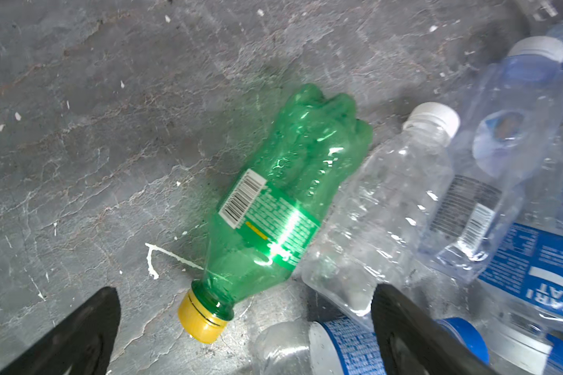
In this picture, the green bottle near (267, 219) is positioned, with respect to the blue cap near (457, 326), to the left.
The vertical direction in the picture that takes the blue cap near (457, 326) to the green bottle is up.
